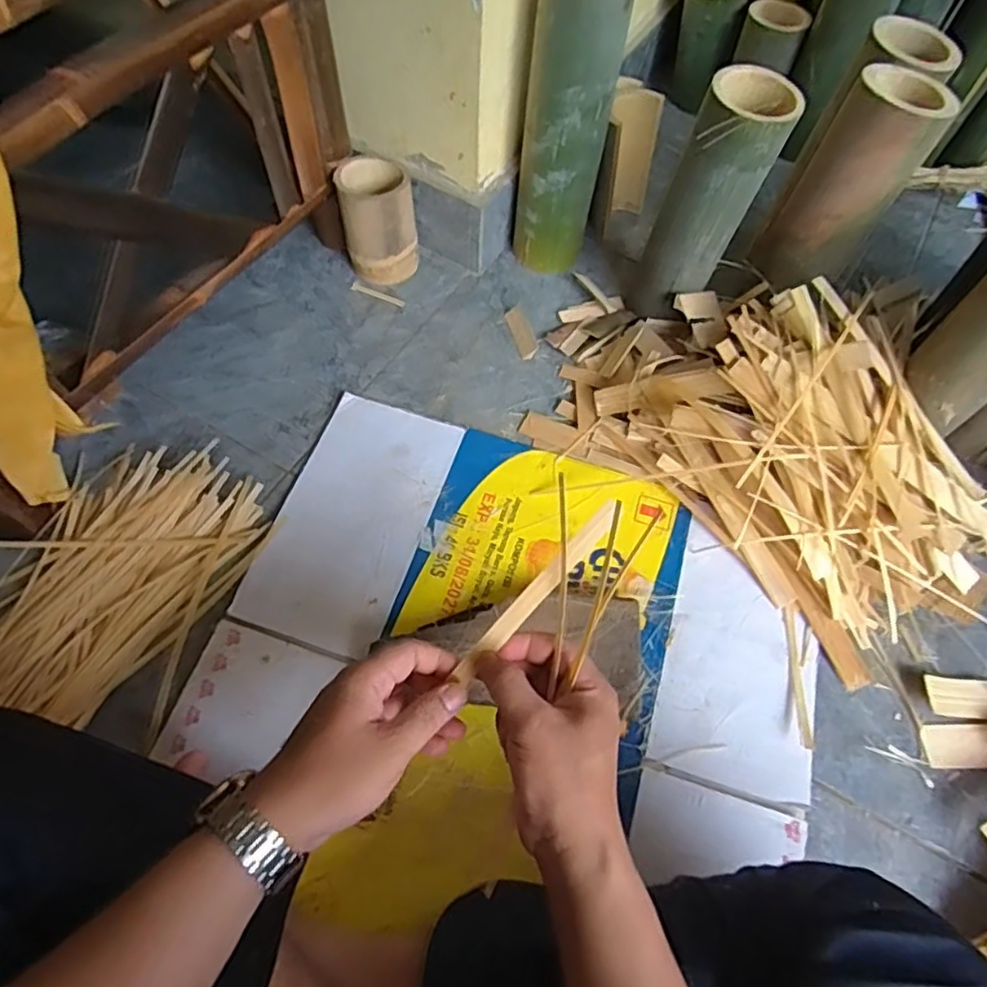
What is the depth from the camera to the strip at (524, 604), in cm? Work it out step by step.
Opposite edges: (614, 510), (456, 679)
Physical span parallel to the image plane: about 15.1 cm
Span in pixels = sqrt((614 - 456)^2 + (679 - 510)^2) = 231 px
Focal length: about 650 px
Distance from the camera = focal length * physical span / span in pixels = 650 * 15.1 / 231 = 42.5 cm
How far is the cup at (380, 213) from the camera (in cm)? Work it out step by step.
Opposite edges: (365, 156), (391, 286)
Physical span parallel to the image plane: about 16.3 cm
Span in pixels = sqrt((391 - 365)^2 + (286 - 156)^2) = 133 px
Distance from the camera = focal length * physical span / span in pixels = 650 * 16.3 / 133 = 79.7 cm
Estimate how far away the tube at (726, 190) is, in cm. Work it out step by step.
Opposite edges: (770, 69), (647, 317)
Physical span parallel to the image plane: about 29.3 cm
Span in pixels = sqrt((770 - 647)^2 + (317 - 69)^2) = 277 px
Distance from the camera = focal length * physical span / span in pixels = 650 * 29.3 / 277 = 68.8 cm
